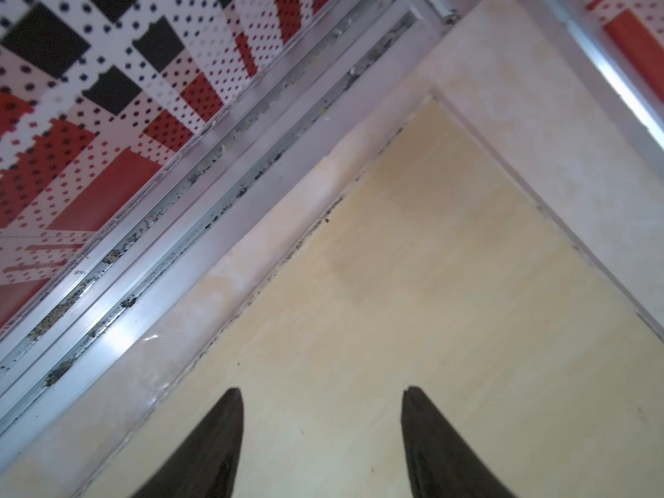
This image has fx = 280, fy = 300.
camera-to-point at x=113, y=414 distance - 6.3 in
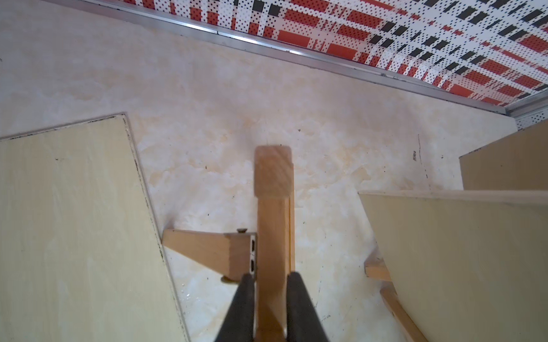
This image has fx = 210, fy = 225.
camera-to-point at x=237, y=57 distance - 15.0 in
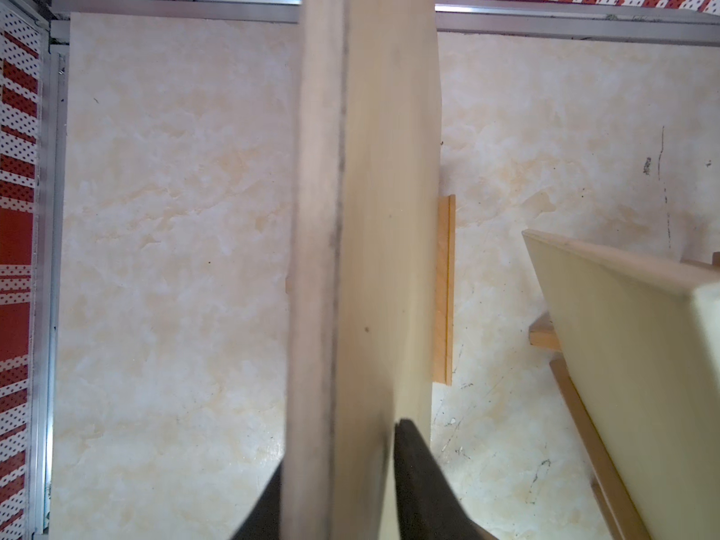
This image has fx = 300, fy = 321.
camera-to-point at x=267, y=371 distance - 14.6 in
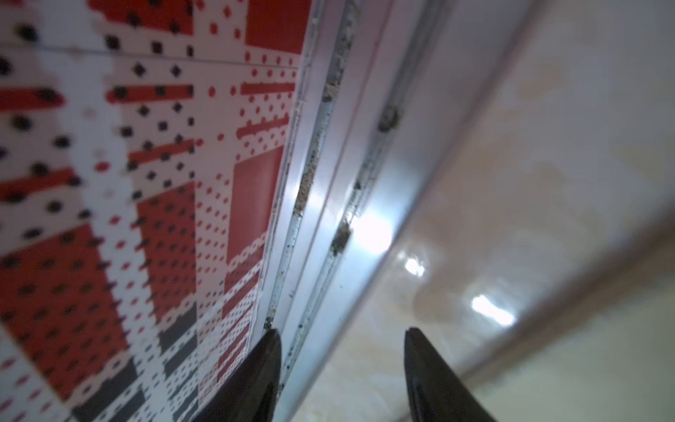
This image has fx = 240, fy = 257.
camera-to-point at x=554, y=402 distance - 3.5 in
